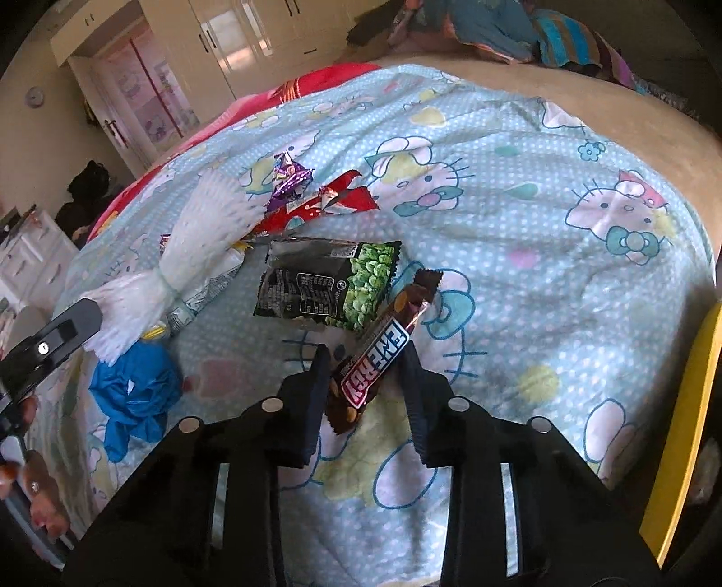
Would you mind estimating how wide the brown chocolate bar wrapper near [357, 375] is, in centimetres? 1.6 cm.
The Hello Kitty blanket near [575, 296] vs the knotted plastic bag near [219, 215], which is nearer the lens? The Hello Kitty blanket.
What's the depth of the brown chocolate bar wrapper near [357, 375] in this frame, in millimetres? 108 mm.
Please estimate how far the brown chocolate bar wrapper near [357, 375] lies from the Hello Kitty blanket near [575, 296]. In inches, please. 4.3 in.
